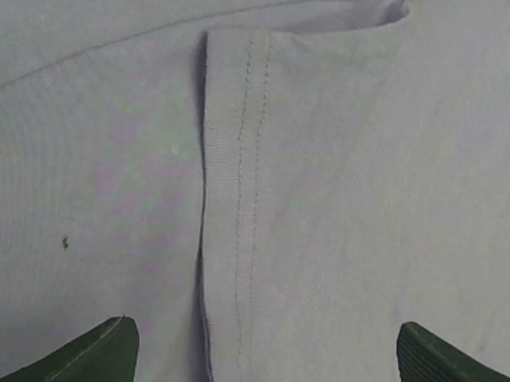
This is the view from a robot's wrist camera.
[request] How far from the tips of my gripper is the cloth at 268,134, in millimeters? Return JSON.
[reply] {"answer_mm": 76}
